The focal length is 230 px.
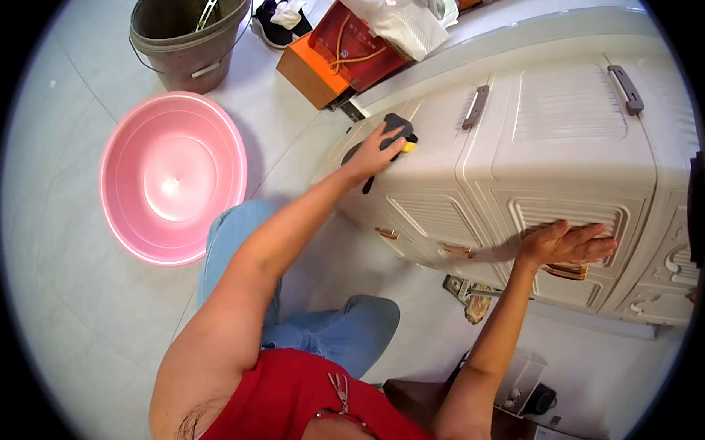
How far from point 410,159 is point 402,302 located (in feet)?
3.236

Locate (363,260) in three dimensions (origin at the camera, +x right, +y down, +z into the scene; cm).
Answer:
(4.4, 16.9, 94.6)

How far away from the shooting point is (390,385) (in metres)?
1.073

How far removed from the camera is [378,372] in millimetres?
1179

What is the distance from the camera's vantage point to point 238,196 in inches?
21.66

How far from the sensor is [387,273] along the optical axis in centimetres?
103.3

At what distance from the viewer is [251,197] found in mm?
714

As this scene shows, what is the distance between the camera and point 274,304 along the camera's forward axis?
1.504ft

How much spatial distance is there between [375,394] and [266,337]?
230mm

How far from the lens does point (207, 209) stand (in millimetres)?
622

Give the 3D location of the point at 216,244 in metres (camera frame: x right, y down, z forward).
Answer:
(-0.272, 0.052, 0.406)

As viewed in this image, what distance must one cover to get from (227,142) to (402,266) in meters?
0.898

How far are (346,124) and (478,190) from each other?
0.679 metres

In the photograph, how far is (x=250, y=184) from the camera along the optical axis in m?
0.702

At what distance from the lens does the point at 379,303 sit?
65.6 cm

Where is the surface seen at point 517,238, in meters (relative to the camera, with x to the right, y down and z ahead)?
(0.281, 0.036, 0.320)

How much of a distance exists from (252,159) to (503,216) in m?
0.728

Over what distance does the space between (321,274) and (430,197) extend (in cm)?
60.8
